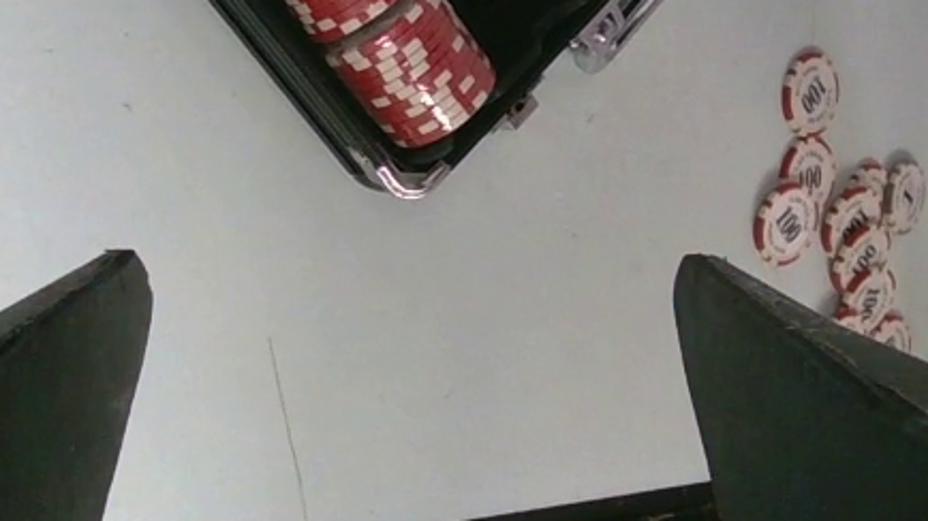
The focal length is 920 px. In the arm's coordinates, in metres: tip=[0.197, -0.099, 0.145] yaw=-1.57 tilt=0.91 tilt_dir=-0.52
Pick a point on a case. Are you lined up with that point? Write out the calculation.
Case: pixel (552, 1)
Spot straight below the gripper: (148, 171)
Offset right in the image ≈ 0.124 m
Offset up in the image ≈ 0.051 m
Image right, in the arm's axes = (cos(yaw), sin(yaw)) = (cos(-1.57), sin(-1.57)) = (0.001, -1.000)
Image up, in the arm's axes = (-sin(yaw), cos(yaw)) = (1.000, 0.001)
Move = offset right × image right + offset up × image up = 0.124 × (0.001, -1.000) + 0.051 × (1.000, 0.001) = (0.051, -0.124) m
Goal = tip + move = (0.197, -0.099) + (0.051, -0.124) = (0.248, -0.223) m
Length of the move = √(0.051² + (-0.124)²) = 0.134 m
Lined up (within 0.02 m)? 0.134 ≥ 0.02, so no
